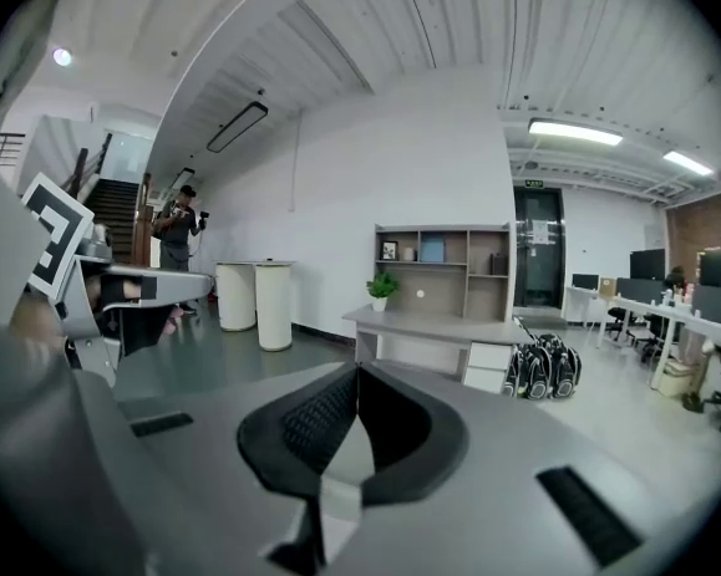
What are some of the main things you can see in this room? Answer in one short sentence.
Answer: There are desks, monitors, a staircase, a dark door, black and white bags, ceiling lights and a person.
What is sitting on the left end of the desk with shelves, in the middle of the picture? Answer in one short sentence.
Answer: It is a green plant in a white pot.
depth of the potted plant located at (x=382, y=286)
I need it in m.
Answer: 1.2 m
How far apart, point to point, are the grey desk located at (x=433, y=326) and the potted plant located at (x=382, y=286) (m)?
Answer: 0.4 m
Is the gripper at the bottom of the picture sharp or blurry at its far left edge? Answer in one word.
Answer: Blurry
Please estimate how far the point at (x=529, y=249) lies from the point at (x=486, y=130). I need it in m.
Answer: 3.0 m
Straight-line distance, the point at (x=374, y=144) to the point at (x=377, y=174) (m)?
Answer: 0.3 m
